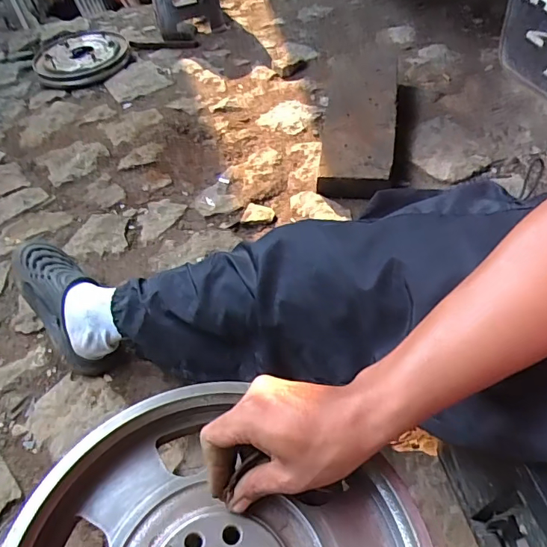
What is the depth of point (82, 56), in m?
1.48
